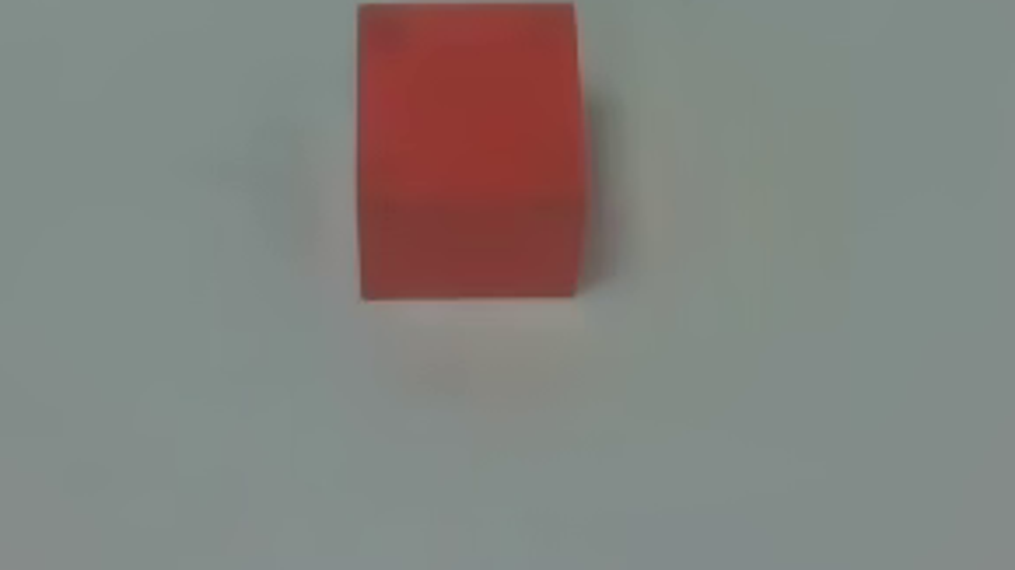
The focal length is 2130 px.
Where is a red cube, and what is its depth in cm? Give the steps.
Position in the image: (467, 148)
Edges: (476, 5), (476, 298)
Size in the image = 298 − 5 = 293 px
True size ≈ 5.4 cm
Distance = focal length × true size / size in the image = 2130 × 5.4 / 293 = 39.3 cm
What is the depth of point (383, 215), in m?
0.368
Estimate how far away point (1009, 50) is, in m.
0.429
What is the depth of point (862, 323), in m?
0.392
